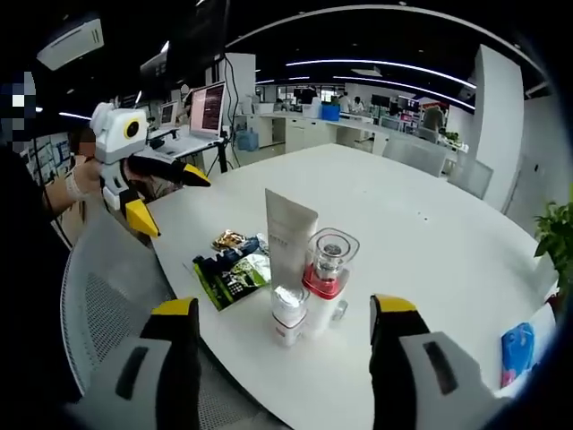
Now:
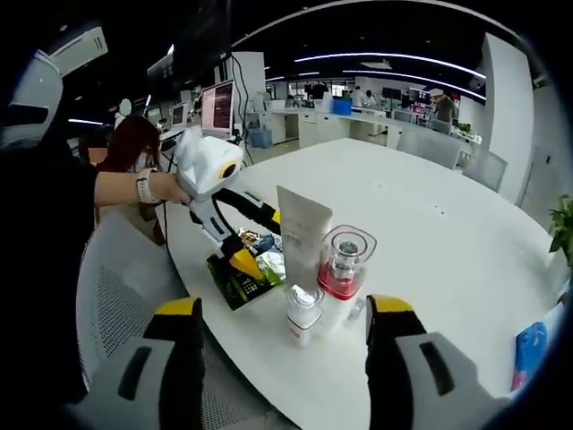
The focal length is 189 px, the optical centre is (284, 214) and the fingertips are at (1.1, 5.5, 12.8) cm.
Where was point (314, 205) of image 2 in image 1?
[300, 208]
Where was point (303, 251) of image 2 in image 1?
[289, 252]
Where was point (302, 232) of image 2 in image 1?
[287, 234]
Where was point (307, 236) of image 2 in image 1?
[293, 238]
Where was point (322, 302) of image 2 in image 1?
[307, 302]
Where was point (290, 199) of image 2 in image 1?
[277, 202]
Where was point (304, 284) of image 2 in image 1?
[290, 284]
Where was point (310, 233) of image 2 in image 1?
[295, 235]
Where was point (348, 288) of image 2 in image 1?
[332, 288]
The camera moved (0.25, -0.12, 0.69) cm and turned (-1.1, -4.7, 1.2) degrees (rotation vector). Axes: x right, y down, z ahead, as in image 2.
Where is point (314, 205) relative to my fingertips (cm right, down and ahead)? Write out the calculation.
Same point in image 1: (300, 208)
Lens distortion: small
With the camera's turn undone = (300, 208) rotated by (1.1, 4.7, -1.2) degrees = (316, 204)
Disparity in x = 316 - 314 = 2 px, too small to triangulate
Depth by eye ≈ 14.2 cm
Right of the camera = (x - centre x) * depth / focal length = (314 - 284) * 14.2 / 189 = 2.3 cm
Down from the camera = (y - centre y) * depth / focal length = (205 - 214) * 14.2 / 189 = -0.7 cm
Offset = (right, down, depth) - fingertips = (2.3, -0.7, 14.2) - (1.1, 5.5, 12.8) = (1.2, -6.2, 1.4) cm
Is that point where the fingertips would close? no
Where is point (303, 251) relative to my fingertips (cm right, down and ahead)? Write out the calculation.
Same point in image 1: (289, 252)
Lens distortion: small
With the camera's turn undone = (289, 252) rotated by (1.1, 4.7, -1.2) degrees = (305, 248)
Disparity in y = 248 - 251 = -3 px, too small to triangulate
Depth by eye ≈ 16.7 cm
Right of the camera = (x - centre x) * depth / focal length = (303 - 284) * 16.7 / 189 = 1.7 cm
Down from the camera = (y - centre y) * depth / focal length = (251 - 214) * 16.7 / 189 = 3.3 cm
Offset = (right, down, depth) - fingertips = (1.7, 3.3, 16.7) - (1.1, 5.5, 12.8) = (0.6, -2.2, 3.9) cm
Is that point where the fingertips would close? no
